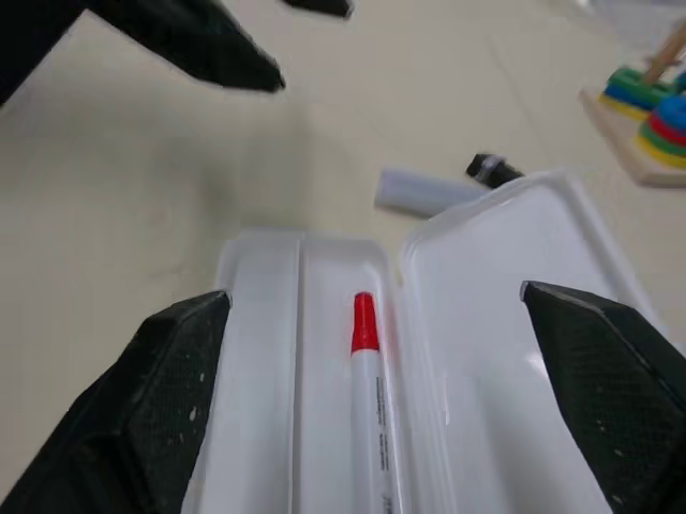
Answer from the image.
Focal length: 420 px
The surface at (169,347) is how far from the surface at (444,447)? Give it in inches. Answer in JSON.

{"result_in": 5}

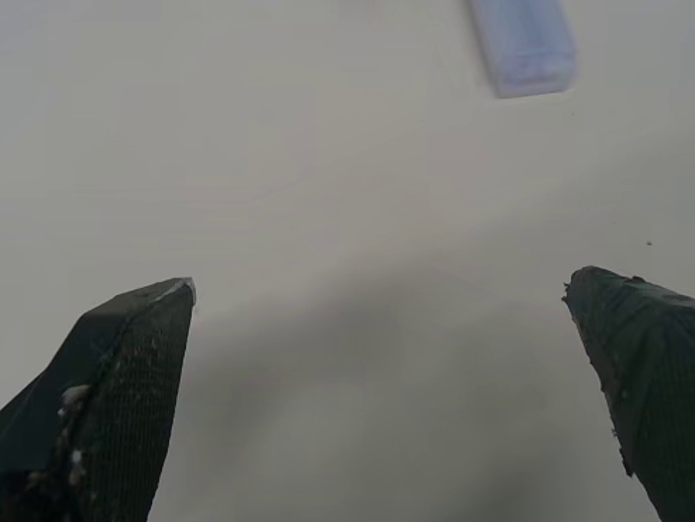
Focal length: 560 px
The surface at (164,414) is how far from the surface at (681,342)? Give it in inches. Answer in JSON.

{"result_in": 3}

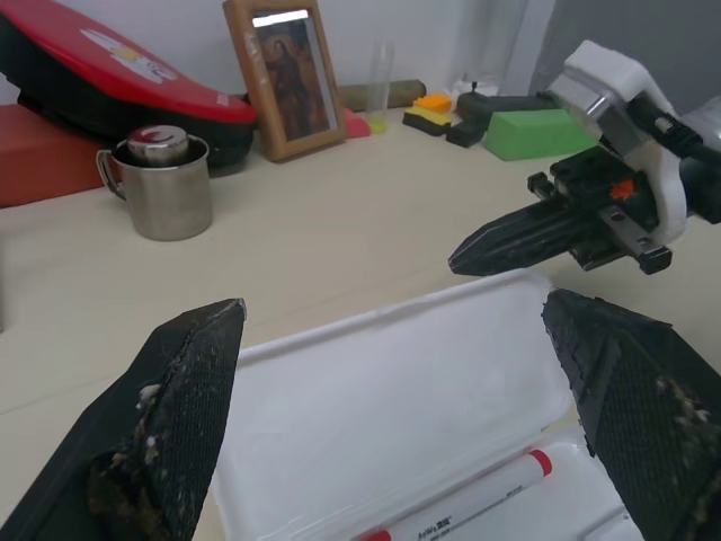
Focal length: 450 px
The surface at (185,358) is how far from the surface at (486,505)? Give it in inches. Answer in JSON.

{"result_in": 8}

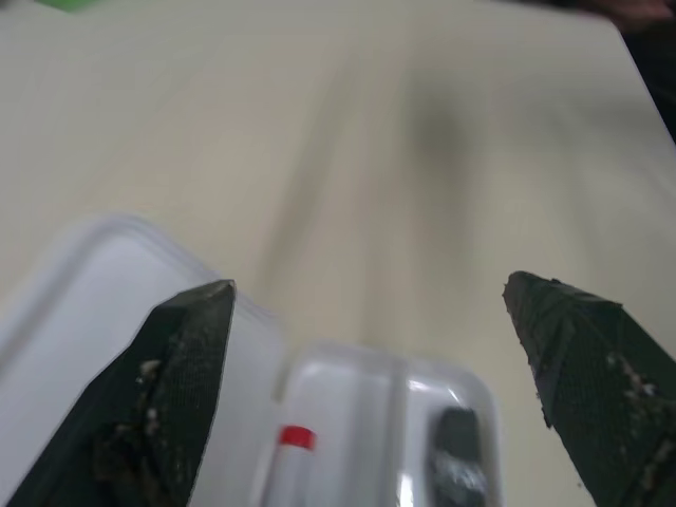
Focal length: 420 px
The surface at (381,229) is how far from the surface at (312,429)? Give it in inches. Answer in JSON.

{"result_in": 5}

